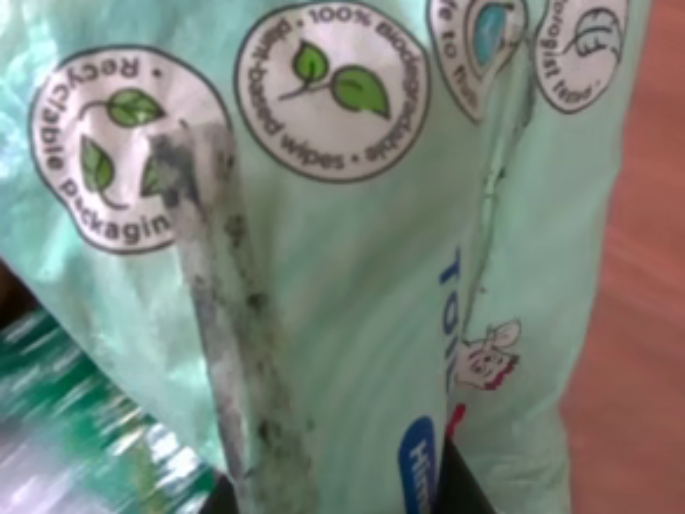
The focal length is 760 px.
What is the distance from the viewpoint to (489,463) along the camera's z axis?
117mm

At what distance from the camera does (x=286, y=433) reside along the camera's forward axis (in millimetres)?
66

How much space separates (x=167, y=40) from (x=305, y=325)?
0.027 meters

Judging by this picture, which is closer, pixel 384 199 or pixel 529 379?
pixel 384 199

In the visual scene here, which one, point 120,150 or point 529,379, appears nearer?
point 120,150

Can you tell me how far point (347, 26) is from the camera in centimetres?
6.6

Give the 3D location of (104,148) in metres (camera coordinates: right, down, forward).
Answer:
(-0.021, -0.009, 0.065)

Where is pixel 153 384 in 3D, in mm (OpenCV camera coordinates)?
(-18, 12, 74)

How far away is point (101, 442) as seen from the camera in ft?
0.838

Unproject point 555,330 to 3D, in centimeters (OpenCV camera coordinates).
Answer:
(3.1, 1.0, 11.0)

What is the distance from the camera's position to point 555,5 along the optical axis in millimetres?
82

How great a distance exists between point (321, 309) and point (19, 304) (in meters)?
0.256

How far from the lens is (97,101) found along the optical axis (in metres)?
0.064

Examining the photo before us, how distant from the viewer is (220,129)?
0.202ft

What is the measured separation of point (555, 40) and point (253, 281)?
46 mm

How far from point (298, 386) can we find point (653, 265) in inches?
7.43

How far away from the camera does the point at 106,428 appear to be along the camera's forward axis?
0.256 m

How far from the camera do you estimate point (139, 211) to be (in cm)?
6.6

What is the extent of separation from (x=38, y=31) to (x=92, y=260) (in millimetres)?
21
